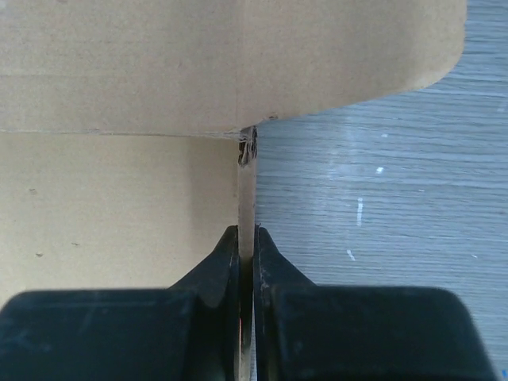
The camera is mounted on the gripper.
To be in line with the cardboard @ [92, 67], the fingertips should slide 0.043 metres left.
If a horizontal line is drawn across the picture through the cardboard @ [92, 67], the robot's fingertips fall below it.
